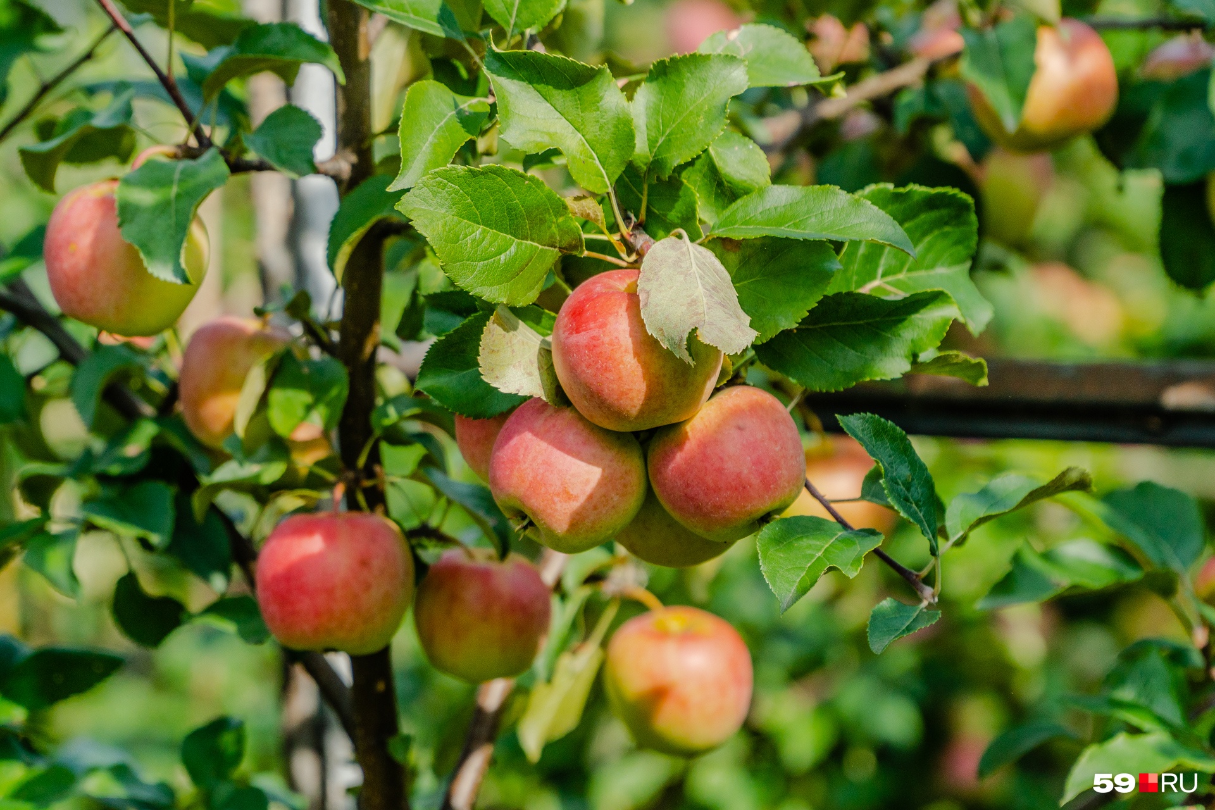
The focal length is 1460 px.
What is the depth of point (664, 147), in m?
0.618
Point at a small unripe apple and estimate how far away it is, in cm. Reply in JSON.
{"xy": [624, 359], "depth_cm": 57.5}
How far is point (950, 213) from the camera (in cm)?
69.7
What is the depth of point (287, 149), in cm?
74.5
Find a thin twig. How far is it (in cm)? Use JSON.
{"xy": [878, 552], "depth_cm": 64.8}
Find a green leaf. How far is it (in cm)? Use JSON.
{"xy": [809, 218], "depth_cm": 58.2}
